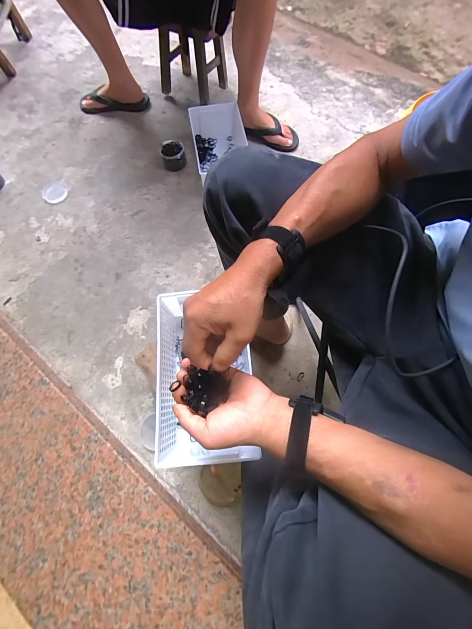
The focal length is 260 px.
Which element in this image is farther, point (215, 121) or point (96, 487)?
point (215, 121)

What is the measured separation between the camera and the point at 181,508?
0.593 meters

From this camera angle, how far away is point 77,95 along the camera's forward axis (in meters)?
1.027

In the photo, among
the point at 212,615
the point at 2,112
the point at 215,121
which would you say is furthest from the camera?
the point at 2,112

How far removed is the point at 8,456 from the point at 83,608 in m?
0.338

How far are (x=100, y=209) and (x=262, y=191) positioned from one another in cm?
76.5

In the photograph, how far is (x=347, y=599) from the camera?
22.8cm

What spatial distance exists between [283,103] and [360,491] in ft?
4.364

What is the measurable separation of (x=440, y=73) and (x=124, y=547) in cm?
241.3

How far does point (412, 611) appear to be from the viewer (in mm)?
229

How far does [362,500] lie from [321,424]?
0.072m

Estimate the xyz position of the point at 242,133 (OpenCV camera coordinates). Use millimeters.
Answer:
(20, -706, 977)

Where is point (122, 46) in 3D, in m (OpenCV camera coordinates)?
(-0.526, -1.244, 1.123)

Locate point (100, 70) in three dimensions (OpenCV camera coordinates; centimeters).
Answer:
(-58.6, -105.0, 104.6)

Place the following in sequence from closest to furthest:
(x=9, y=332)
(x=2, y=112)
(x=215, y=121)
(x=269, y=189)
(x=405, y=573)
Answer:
(x=405, y=573) < (x=269, y=189) < (x=9, y=332) < (x=215, y=121) < (x=2, y=112)

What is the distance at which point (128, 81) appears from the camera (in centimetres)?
86.3

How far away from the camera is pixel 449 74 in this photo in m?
1.416

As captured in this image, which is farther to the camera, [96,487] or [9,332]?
[9,332]

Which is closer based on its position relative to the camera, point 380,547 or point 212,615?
point 380,547

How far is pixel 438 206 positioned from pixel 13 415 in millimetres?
982

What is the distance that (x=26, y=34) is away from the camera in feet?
3.483

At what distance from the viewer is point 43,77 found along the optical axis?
3.433 ft

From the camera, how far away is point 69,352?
73.1 cm
